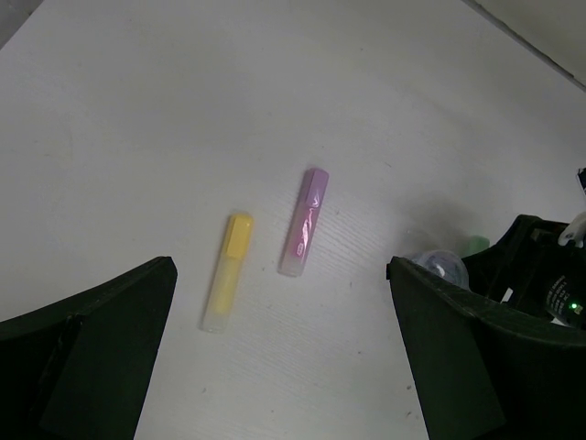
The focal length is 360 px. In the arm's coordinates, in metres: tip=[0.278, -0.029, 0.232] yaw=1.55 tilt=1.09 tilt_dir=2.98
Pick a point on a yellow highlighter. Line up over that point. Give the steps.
Yellow highlighter: pixel (229, 270)
Going straight down, the gripper lands at: (236, 279)
Gap right in the image ~ -0.007 m
Gap up in the image ~ 0.008 m
Image right, in the arm's axes = (cos(yaw), sin(yaw)) = (cos(1.55), sin(1.55)) = (0.021, 1.000)
Image up, in the arm's axes = (-sin(yaw), cos(yaw)) = (-1.000, 0.021)
Move = gap right * image right + gap up * image up = -0.007 * (0.021, 1.000) + 0.008 * (-1.000, 0.021) = (-0.008, -0.007) m
Goal = tip + move = (0.278, -0.029) + (-0.008, -0.007) = (0.270, -0.036) m
Distance to move = sqrt((-0.008)**2 + (-0.007)**2) = 0.011 m
Already lined up (within 0.02 m)? 0.011 < 0.02, so yes
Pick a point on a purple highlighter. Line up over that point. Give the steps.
Purple highlighter: pixel (306, 221)
Going straight down, the gripper lands at: (236, 279)
Gap right in the image ~ 0.071 m
Gap up in the image ~ 0.059 m
Image right, in the arm's axes = (cos(yaw), sin(yaw)) = (cos(1.55), sin(1.55)) = (0.021, 1.000)
Image up, in the arm's axes = (-sin(yaw), cos(yaw)) = (-1.000, 0.021)
Move = gap right * image right + gap up * image up = 0.071 * (0.021, 1.000) + 0.059 * (-1.000, 0.021) = (-0.058, 0.072) m
Goal = tip + move = (0.278, -0.029) + (-0.058, 0.072) = (0.220, 0.043) m
Distance to move = sqrt((-0.058)**2 + 0.072**2) = 0.092 m
Already lined up (within 0.02 m)? 0.092 >= 0.02, so no
